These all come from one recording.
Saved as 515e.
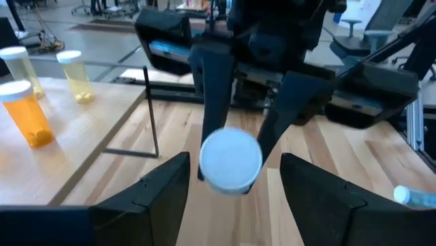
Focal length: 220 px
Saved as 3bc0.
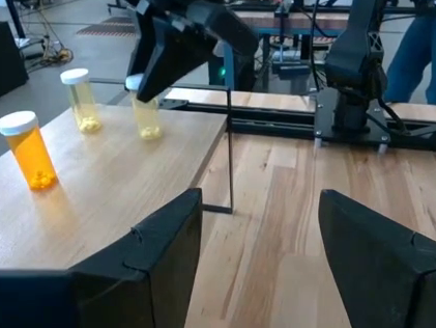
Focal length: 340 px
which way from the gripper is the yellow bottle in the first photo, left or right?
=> left
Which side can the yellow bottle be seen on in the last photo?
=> left
